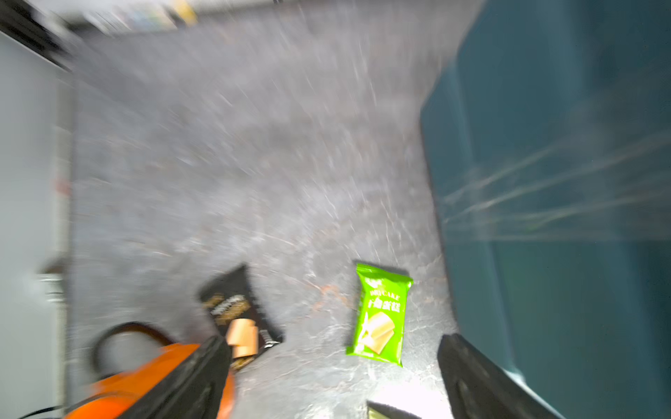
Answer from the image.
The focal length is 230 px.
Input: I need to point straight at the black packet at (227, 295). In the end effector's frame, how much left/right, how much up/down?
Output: left 98 mm / down 75 mm
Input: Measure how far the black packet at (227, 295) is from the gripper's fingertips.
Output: 158 mm
